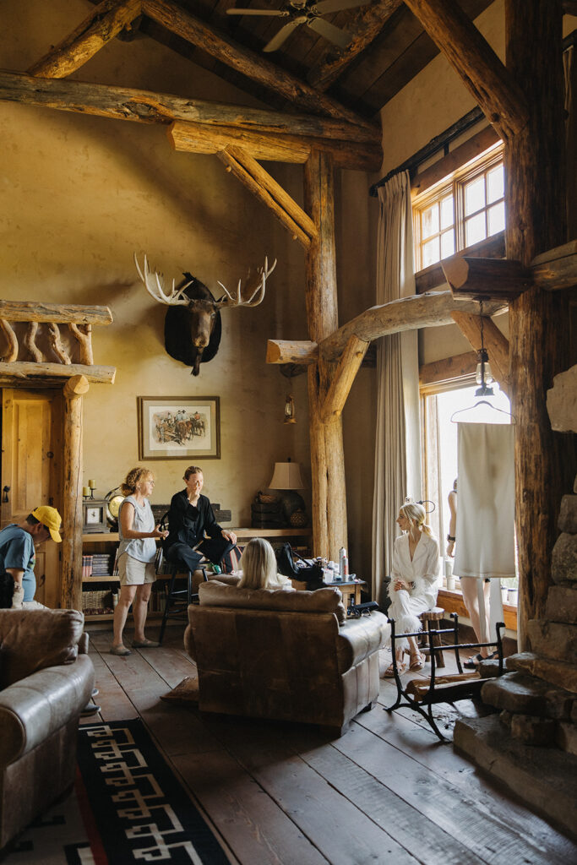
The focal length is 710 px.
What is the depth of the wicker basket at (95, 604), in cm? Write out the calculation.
Endpoints: (81, 602), (112, 602)
Actual span ≈ 32.7 cm
Span in the image = 112 - 81 = 31 px
Depth = focal length × actual span / span in the image = 710 × 32.7 / 31 = 748.9 cm
